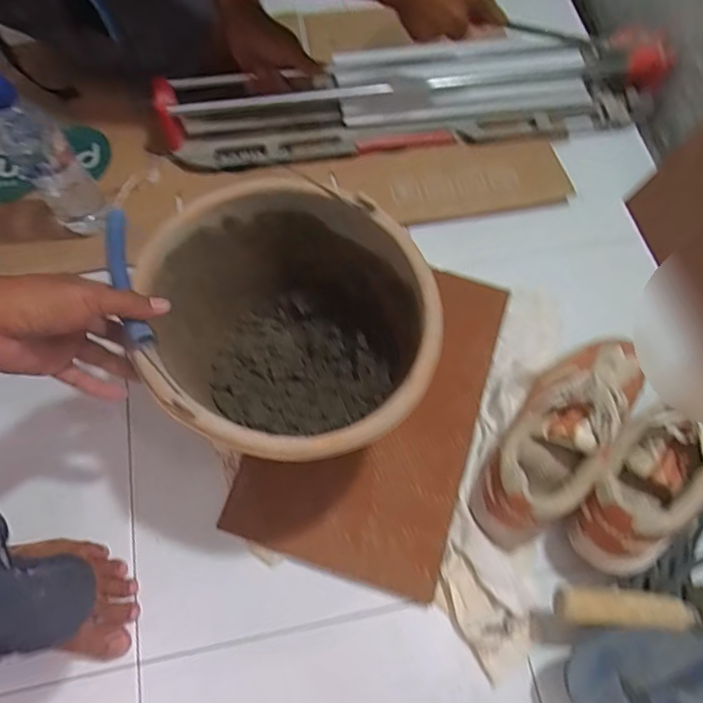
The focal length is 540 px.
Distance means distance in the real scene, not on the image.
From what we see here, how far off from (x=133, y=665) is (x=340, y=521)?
0.258 metres

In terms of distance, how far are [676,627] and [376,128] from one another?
720mm

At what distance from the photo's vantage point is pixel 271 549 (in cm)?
59.4

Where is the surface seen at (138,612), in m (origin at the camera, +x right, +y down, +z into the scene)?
(-0.228, 0.280, 0.575)

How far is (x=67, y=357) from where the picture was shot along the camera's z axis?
1.533 feet

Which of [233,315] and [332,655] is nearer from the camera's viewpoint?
[332,655]

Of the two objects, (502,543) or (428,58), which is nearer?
(502,543)

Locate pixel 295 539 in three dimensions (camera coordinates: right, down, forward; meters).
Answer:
(-0.062, 0.209, 0.596)

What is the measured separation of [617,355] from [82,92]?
87.2 centimetres

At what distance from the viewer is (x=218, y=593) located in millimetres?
583

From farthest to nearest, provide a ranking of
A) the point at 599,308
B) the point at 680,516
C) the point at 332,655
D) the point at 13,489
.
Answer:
1. the point at 599,308
2. the point at 13,489
3. the point at 332,655
4. the point at 680,516

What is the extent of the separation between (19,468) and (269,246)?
0.396m

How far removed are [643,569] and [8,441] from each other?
0.723 m

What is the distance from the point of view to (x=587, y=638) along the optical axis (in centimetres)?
51.5

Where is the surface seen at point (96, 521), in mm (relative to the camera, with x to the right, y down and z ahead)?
(-293, 195, 615)

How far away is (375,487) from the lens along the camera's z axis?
611 millimetres

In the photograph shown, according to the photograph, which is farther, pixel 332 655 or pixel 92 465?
pixel 92 465

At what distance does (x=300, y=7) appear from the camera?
34.88 inches

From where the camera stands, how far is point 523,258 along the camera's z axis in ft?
2.544

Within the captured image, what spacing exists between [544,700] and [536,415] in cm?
29.0

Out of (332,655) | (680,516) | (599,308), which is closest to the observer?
(680,516)

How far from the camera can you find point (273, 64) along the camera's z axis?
75.3 centimetres

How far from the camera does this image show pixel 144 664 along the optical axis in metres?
0.559
